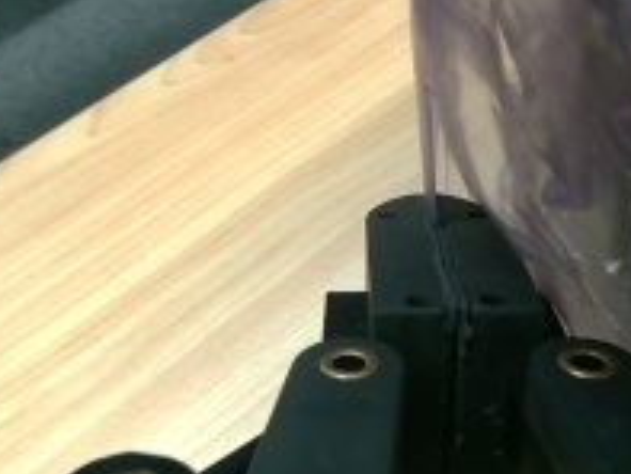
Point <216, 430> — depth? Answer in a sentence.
Point <216, 430> lies at roughly 9.0 inches from the camera.
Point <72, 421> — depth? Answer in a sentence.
Point <72, 421> lies at roughly 9.4 inches from the camera.
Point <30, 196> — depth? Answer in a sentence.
Point <30, 196> lies at roughly 12.1 inches from the camera.
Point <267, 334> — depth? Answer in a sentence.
Point <267, 334> lies at roughly 9.7 inches from the camera.
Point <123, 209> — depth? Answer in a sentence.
Point <123, 209> lies at roughly 11.5 inches from the camera.
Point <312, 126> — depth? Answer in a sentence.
Point <312, 126> lies at roughly 11.9 inches from the camera.
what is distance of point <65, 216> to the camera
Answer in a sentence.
The camera is separated from point <65, 216> by 11.7 inches.
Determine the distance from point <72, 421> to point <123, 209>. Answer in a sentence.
The real-world distance between point <72, 421> and point <123, 209> is approximately 3.6 inches.
